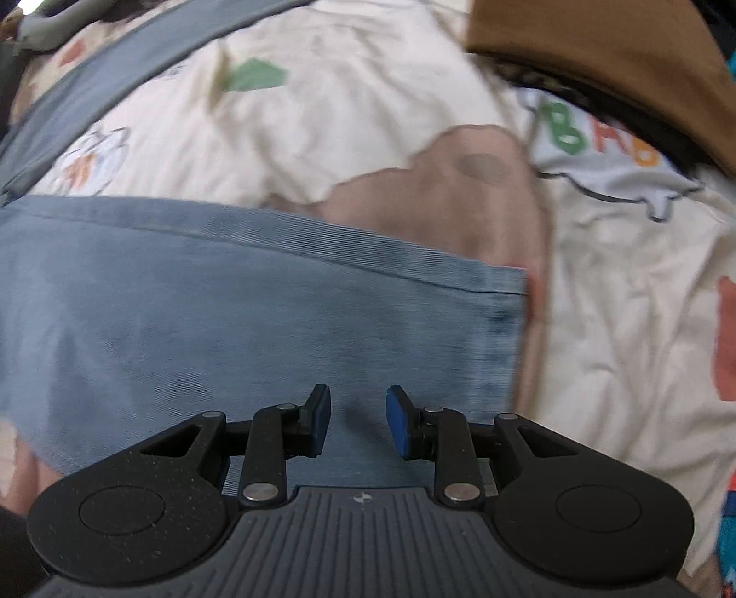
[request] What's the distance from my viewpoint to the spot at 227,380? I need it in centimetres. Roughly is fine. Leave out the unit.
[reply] 19
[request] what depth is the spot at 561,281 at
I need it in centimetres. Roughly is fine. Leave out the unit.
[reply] 17
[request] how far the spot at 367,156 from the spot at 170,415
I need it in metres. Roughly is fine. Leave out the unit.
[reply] 0.21
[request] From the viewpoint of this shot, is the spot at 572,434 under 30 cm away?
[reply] yes
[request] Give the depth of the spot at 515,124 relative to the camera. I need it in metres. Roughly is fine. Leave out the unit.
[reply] 0.19
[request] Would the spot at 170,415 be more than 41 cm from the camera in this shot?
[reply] no
